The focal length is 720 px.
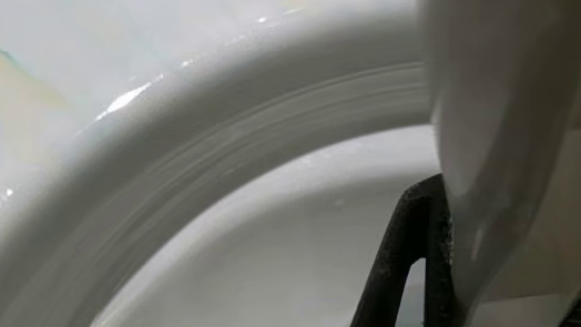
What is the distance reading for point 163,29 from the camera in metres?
0.18

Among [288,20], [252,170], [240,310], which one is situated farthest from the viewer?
[240,310]

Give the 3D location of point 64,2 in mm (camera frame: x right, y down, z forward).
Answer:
(-53, -38, 191)

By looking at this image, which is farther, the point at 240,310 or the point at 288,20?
the point at 240,310

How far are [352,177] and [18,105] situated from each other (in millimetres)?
100

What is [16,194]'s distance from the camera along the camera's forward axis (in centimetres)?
17.6

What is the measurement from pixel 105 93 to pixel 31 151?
0.069ft

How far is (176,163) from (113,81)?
3.2cm

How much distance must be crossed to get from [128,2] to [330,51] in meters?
0.05

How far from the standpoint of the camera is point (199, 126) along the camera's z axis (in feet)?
0.65

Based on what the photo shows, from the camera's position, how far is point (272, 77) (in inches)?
7.66

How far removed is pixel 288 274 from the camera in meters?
0.26

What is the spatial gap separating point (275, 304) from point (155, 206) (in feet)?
0.24

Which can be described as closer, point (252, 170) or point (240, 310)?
point (252, 170)

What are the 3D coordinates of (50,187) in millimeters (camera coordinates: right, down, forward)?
(-54, 6, 180)

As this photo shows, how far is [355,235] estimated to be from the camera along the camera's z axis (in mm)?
256

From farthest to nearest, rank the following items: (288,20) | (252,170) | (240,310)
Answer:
(240,310) > (252,170) > (288,20)

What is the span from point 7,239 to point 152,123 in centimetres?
4.2

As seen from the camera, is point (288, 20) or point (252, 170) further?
point (252, 170)

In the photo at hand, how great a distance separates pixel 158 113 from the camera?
187 millimetres

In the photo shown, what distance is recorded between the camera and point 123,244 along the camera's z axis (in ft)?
0.70

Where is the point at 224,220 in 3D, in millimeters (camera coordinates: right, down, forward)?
(-20, 18, 236)

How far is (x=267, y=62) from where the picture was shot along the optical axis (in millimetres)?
189
